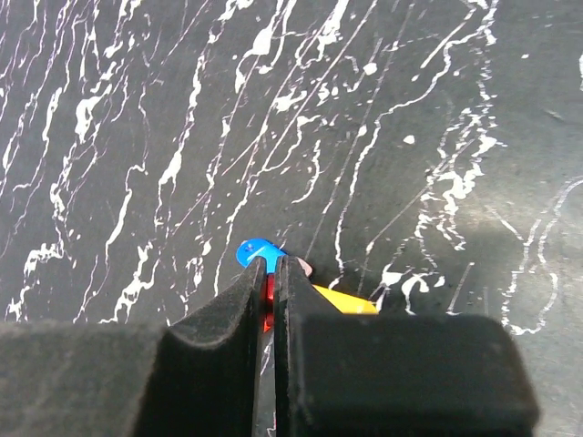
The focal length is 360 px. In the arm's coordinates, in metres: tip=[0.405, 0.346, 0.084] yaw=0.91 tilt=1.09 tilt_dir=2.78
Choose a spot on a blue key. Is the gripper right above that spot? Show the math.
Blue key: at (253, 248)
Spot straight below the gripper: (329, 264)
Offset right in the picture ≈ -0.047 m
Offset up in the picture ≈ 0.010 m
Picture right, in the arm's axes = (cos(yaw), sin(yaw)) = (cos(0.91), sin(0.91)) = (0.614, 0.790)
Picture up, in the arm's axes = (-sin(yaw), cos(yaw)) = (-0.790, 0.614)
Move = offset right × picture right + offset up × picture up = -0.047 × (0.614, 0.790) + 0.010 × (-0.790, 0.614) = (-0.037, -0.031) m
Target = tip + move = (0.405, 0.346) + (-0.037, -0.031) = (0.368, 0.315) m
Distance to move = √((-0.037)² + (-0.031)²) = 0.048 m
Lined up (within 0.02 m)? 0.048 ≥ 0.02, so no
